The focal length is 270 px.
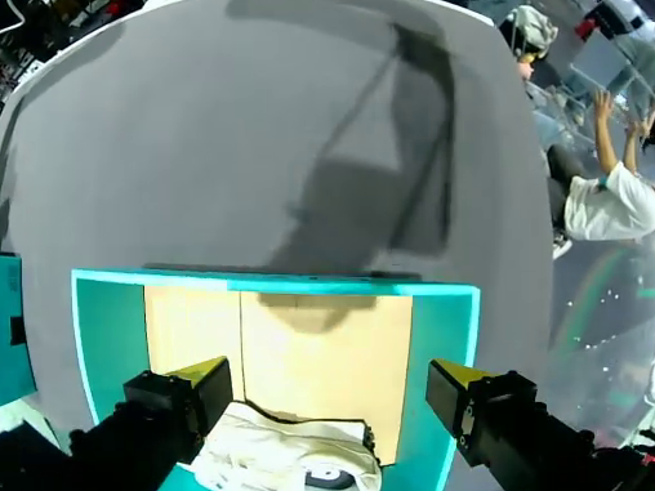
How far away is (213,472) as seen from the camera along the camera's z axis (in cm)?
20.4

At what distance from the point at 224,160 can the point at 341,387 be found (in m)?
0.334

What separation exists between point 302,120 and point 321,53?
143 mm

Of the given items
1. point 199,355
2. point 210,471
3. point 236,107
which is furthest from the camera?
point 236,107

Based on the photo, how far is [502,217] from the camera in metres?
0.357

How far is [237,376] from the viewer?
1.010 ft

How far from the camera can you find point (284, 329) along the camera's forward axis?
31.9 cm

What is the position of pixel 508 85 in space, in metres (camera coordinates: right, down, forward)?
(0.356, -0.333, 0.390)

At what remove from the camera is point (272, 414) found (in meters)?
0.306

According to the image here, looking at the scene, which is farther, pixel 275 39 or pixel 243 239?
pixel 275 39

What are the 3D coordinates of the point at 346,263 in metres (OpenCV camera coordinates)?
(0.023, 0.022, 0.335)

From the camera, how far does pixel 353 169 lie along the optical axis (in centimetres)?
34.7

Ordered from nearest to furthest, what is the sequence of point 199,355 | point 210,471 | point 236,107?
point 210,471, point 199,355, point 236,107

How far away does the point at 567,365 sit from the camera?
1.137 metres

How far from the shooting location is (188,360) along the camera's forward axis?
306 millimetres

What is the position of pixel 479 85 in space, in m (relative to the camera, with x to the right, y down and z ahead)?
(0.270, -0.301, 0.382)

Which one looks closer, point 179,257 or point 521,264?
point 179,257

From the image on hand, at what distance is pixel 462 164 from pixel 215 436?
48.8 centimetres

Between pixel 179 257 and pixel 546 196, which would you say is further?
pixel 546 196

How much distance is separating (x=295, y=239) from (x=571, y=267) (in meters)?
1.824

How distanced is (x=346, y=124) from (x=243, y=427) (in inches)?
16.13

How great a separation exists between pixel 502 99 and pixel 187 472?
0.809m

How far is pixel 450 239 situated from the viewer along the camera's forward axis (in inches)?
13.67
